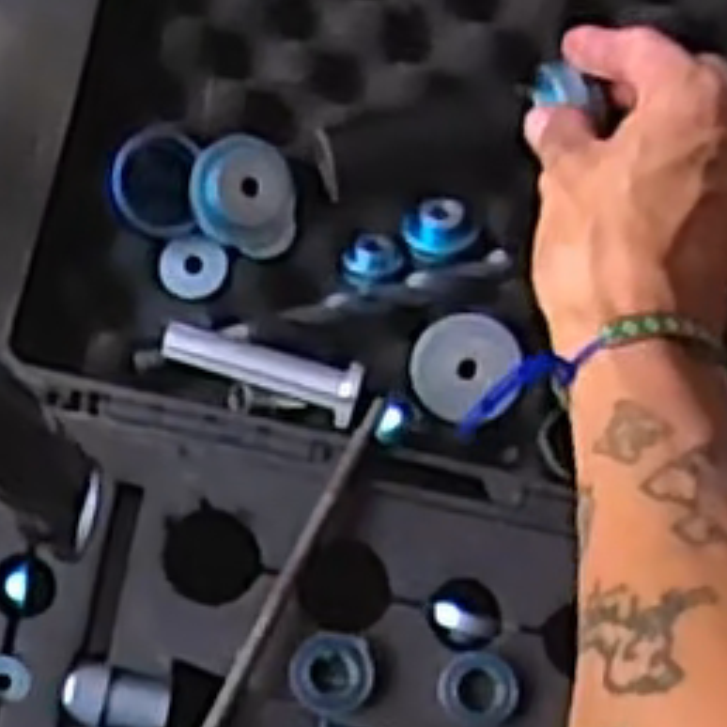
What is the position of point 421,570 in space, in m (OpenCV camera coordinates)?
(0.022, 0.079, 0.638)

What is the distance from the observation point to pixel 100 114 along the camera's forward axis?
0.657 m

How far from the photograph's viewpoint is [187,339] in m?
0.641

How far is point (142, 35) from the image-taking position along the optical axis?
0.668 metres

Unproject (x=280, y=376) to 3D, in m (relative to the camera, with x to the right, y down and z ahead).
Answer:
(-0.032, 0.005, 0.640)

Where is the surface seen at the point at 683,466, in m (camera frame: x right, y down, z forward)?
(0.087, 0.029, 0.468)

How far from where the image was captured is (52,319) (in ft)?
2.126

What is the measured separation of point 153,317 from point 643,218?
20.3 centimetres

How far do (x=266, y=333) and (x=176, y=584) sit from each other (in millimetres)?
107

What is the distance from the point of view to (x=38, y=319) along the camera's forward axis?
2.119ft

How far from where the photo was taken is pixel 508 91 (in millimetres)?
679

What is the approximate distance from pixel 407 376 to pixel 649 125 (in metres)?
0.143

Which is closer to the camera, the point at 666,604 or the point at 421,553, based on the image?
the point at 666,604

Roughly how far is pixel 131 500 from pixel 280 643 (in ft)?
0.260

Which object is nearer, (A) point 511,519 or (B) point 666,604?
(B) point 666,604

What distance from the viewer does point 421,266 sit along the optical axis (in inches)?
26.38

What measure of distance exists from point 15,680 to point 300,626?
111 mm

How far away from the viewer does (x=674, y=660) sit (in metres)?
0.407

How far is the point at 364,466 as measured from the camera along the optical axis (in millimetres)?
636

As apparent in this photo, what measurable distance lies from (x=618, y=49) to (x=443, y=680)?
238 millimetres
